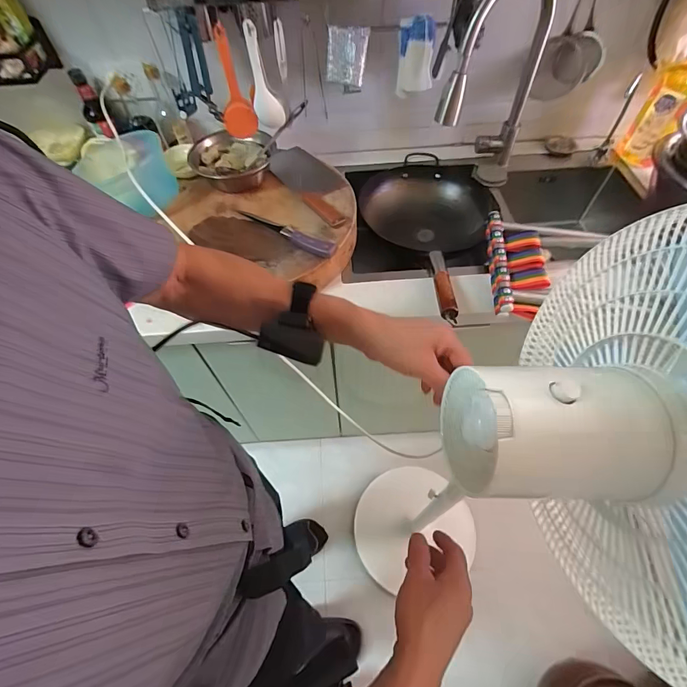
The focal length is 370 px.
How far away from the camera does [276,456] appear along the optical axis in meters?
1.373

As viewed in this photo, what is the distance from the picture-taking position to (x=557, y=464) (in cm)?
30.4

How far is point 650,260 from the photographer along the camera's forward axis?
355 mm

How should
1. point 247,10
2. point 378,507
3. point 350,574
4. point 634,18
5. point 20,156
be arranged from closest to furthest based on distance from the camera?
point 20,156
point 247,10
point 634,18
point 350,574
point 378,507

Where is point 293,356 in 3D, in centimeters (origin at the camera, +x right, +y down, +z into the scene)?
(-5.4, 1.5, 39.8)

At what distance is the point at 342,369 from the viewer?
57.47 inches

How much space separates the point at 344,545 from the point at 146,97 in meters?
1.391

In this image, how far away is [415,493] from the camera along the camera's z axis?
50.54 inches

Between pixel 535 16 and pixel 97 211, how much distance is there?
96.7 centimetres

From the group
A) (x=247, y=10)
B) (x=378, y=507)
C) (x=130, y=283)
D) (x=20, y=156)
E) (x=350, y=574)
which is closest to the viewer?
(x=20, y=156)

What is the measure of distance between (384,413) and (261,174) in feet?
3.157

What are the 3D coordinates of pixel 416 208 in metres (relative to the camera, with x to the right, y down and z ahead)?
(0.207, -0.379, 1.046)

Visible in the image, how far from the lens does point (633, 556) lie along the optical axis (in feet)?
1.155

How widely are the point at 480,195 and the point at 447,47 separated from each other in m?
0.339

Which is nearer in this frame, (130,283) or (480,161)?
(130,283)

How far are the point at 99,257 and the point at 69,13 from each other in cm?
91.4

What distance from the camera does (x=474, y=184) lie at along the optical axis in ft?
3.220

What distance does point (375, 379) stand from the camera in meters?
1.445

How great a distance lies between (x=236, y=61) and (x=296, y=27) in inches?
5.53

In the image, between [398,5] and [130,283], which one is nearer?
[130,283]

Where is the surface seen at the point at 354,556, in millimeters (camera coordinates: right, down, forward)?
(36, 689, 1194)

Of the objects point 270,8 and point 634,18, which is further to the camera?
point 634,18

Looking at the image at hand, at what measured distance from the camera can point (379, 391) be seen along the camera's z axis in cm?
145.1
